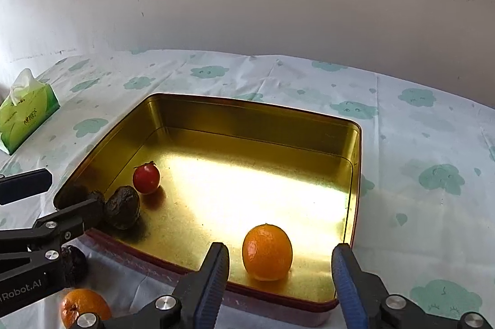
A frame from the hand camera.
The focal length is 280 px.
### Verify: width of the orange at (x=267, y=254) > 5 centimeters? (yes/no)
no

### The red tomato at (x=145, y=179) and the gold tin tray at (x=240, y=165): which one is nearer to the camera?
The nearer to the camera, of the red tomato at (x=145, y=179) and the gold tin tray at (x=240, y=165), is the red tomato.

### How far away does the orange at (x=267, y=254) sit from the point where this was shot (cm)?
Along the camera's viewing axis, the orange at (x=267, y=254) is 17.9 centimeters out.

